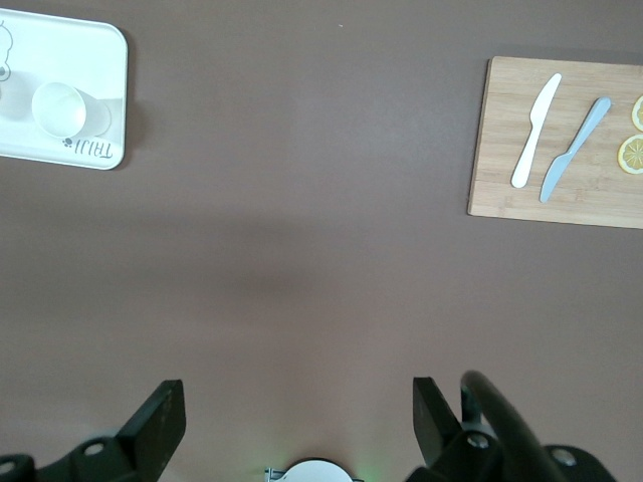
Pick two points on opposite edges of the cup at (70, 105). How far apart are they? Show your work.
Actual size ≈ 7.0 cm
Opposite edges: (70, 86), (70, 137)
Size in pixels = 137 − 86 = 51 px
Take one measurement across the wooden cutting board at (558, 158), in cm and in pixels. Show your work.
Actual size ≈ 23.8 cm
Opposite edges: (555, 221), (565, 62)
Size in pixels = √((565 − 555)² + (221 − 62)²) = 159 px
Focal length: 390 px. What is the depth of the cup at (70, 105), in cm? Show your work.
Depth = focal length × actual size ÷ size in pixels = 390 × 7.0 ÷ 51 = 53.5 cm
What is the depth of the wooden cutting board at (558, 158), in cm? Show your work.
Depth = focal length × actual size ÷ size in pixels = 390 × 23.8 ÷ 159 = 58.4 cm
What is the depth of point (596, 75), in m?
0.57
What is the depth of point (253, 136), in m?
0.62
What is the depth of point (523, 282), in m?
0.65
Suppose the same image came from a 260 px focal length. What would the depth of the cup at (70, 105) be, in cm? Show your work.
Depth = focal length × actual size ÷ size in pixels = 260 × 7.0 ÷ 51 = 35.7 cm
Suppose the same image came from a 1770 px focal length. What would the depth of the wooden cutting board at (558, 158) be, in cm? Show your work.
Depth = focal length × actual size ÷ size in pixels = 1770 × 23.8 ÷ 159 = 264.9 cm
